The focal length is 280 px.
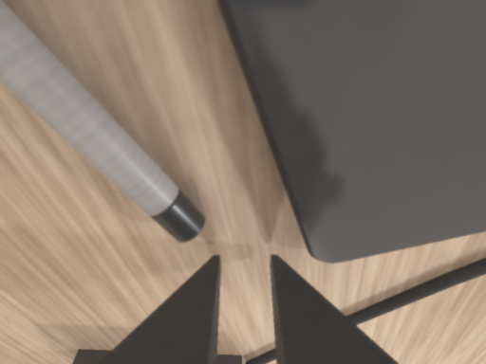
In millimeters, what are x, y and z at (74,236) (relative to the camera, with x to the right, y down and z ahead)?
(-59, 19, 97)

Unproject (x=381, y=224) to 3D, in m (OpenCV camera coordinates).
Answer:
(0.041, 0.013, 0.082)

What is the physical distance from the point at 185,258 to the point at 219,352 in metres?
0.09

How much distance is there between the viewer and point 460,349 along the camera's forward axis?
6.23 inches

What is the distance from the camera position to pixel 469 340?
15.1 centimetres

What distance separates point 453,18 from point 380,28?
1.3cm

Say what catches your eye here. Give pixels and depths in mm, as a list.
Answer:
- phone [370,116]: 61 mm

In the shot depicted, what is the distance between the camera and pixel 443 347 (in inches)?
6.16

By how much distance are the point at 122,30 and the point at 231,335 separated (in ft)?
0.47

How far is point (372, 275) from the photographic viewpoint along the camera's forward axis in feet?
0.37

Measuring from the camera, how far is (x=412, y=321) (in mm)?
137

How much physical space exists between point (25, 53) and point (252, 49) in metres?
0.04

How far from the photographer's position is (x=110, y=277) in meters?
0.11

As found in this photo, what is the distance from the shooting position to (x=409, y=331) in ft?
0.47

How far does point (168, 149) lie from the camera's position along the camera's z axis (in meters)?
0.08
